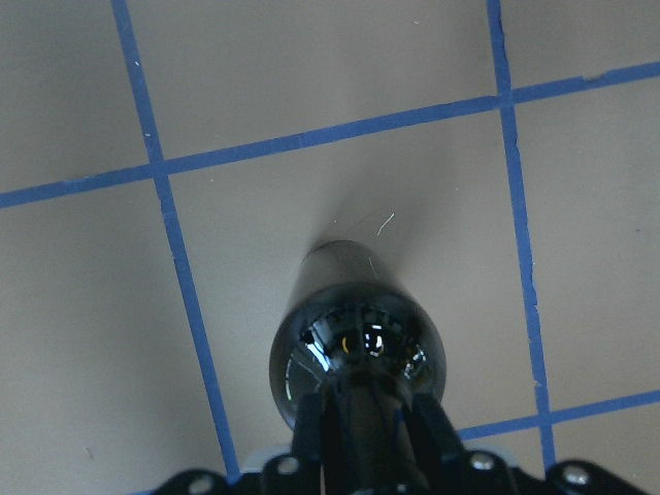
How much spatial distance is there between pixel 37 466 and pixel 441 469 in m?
0.36

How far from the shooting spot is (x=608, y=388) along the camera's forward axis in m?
0.36

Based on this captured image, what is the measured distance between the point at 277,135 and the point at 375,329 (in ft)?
0.61

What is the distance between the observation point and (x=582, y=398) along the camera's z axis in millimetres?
361

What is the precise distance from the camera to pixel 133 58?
0.31m

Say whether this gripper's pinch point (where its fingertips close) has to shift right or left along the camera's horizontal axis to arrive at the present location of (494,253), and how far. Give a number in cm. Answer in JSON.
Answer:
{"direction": "right", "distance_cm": 10.2}

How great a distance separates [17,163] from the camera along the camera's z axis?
0.32 m

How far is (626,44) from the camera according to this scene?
0.32 metres

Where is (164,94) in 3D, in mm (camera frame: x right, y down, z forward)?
(-114, -99, 315)

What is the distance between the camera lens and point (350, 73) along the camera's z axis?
0.32 metres

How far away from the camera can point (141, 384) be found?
348 mm

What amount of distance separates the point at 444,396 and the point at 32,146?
33.9 cm

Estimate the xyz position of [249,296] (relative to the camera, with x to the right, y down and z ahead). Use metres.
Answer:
(-0.062, 0.037, 0.340)

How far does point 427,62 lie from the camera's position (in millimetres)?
317

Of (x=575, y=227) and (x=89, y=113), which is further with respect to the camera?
(x=575, y=227)

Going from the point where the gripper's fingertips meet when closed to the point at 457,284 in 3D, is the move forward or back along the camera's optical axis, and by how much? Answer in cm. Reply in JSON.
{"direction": "forward", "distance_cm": 18.3}

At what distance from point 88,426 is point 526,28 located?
41.9 centimetres

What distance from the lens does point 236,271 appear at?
33.7 cm

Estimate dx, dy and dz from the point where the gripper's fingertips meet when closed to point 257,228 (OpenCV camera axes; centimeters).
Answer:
(-6.6, -7.1, 17.2)

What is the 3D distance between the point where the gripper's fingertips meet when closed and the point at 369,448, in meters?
0.04

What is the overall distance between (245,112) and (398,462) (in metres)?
0.26

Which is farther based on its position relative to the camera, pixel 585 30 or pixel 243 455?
pixel 243 455

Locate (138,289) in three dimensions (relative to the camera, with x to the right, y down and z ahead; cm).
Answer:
(-14.0, 3.2, 33.7)

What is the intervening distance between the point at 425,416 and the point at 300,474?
4.7 centimetres

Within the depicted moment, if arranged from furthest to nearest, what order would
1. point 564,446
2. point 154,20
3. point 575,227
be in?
point 564,446 > point 575,227 > point 154,20

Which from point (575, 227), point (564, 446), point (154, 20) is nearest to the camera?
point (154, 20)
